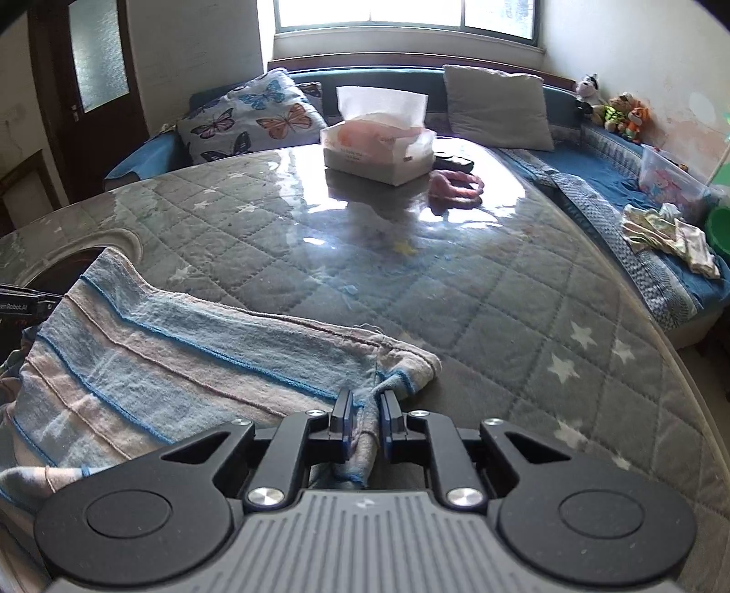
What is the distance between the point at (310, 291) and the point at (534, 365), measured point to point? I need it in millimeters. 162 mm.
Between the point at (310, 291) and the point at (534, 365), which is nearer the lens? The point at (534, 365).
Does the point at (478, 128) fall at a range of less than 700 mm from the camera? No.
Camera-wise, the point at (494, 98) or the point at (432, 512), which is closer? The point at (432, 512).
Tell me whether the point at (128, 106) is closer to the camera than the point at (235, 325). No.
